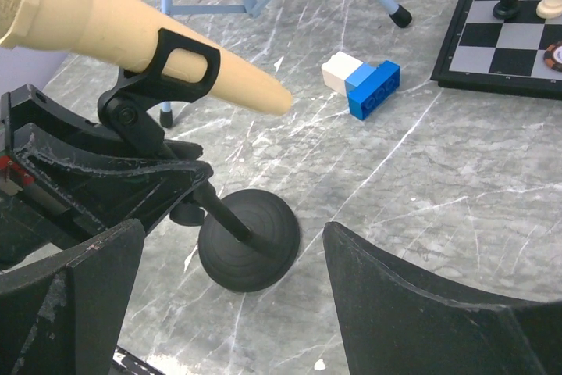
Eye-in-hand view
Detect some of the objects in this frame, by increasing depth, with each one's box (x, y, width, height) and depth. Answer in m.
1. blue toy brick: [347, 61, 53, 59], 0.373 m
2. blue toy brick: [345, 63, 31, 30], 0.389 m
3. white toy brick: [322, 52, 41, 44], 0.404 m

